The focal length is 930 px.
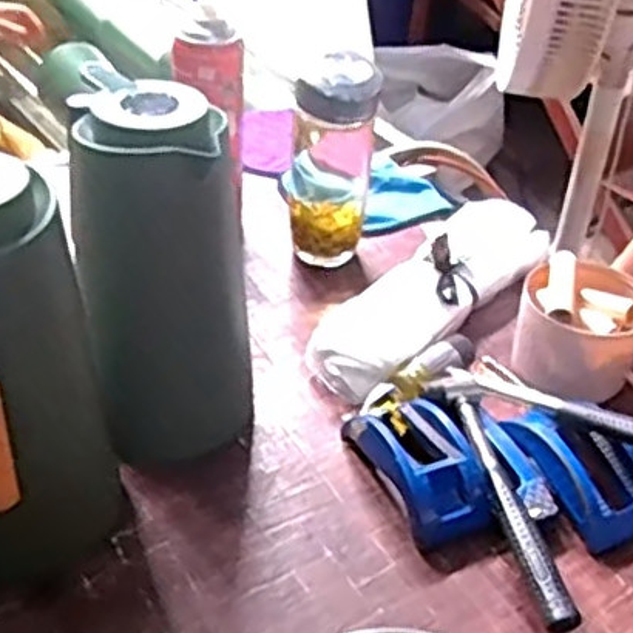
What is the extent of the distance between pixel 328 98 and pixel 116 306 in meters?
0.285

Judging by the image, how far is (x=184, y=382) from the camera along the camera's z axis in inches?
27.22

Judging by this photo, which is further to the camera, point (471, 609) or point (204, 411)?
point (204, 411)

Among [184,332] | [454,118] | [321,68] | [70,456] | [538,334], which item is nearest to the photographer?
[70,456]

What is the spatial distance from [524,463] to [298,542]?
0.580 ft

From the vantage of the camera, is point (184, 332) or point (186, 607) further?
point (184, 332)

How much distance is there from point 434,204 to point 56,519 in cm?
59.4

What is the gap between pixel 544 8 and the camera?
1.021 meters

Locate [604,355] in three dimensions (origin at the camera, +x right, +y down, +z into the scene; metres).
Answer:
(0.228, 0.031, 0.731)

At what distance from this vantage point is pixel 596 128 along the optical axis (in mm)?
1280

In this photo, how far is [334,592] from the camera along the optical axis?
60.5 cm

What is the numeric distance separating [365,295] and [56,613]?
383 millimetres

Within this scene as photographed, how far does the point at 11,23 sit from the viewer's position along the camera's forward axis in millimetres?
1546

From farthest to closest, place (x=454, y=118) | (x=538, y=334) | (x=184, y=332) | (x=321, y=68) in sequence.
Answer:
(x=454, y=118) → (x=321, y=68) → (x=538, y=334) → (x=184, y=332)

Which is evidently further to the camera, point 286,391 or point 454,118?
point 454,118

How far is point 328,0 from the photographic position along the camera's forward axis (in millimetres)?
2080

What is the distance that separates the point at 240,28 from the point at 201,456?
1.440 m

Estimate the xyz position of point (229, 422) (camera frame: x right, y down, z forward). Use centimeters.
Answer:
(-6.7, 8.1, 71.7)

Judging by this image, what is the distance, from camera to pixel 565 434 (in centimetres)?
68.7

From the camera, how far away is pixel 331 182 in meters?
0.916

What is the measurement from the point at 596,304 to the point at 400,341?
166 millimetres

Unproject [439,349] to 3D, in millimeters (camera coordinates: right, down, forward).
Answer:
(103, 28, 779)

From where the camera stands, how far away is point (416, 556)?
25.06 inches
